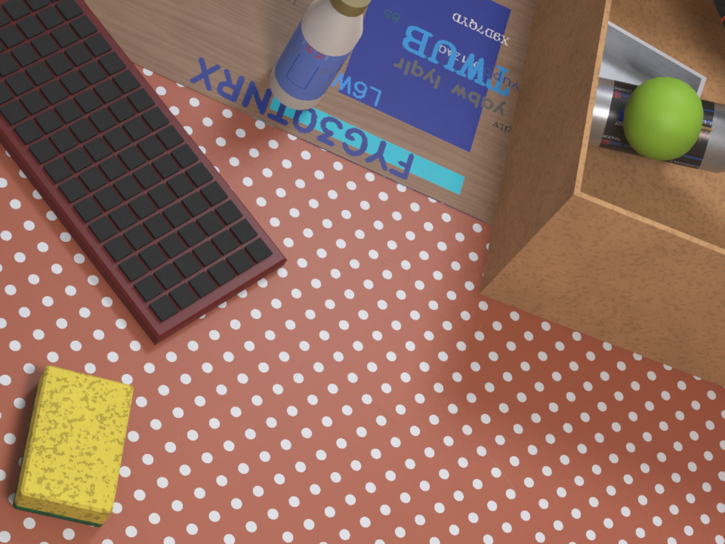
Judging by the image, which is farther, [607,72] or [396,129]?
[607,72]

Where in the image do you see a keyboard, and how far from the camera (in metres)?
[121,169], 1.358 metres

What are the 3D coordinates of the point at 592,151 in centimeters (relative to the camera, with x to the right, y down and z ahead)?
(20.0, -10.5, 155.1)

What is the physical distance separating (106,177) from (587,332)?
1.355 ft

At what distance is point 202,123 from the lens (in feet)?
4.672

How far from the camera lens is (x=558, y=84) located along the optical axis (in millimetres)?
1446

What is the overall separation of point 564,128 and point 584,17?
0.371 ft

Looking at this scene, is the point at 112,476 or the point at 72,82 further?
the point at 72,82

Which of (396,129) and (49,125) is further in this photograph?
(396,129)

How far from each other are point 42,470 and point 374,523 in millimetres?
256

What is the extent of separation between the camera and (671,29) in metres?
1.651

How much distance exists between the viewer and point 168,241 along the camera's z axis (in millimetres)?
1345

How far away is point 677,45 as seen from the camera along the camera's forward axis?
164.4 cm

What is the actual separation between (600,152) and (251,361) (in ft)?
1.307

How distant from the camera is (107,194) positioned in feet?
4.410

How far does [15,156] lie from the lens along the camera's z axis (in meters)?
1.341

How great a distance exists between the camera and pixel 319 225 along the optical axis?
1.420m

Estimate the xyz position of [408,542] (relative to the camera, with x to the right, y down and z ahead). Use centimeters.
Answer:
(3.4, 20.1, 132.3)
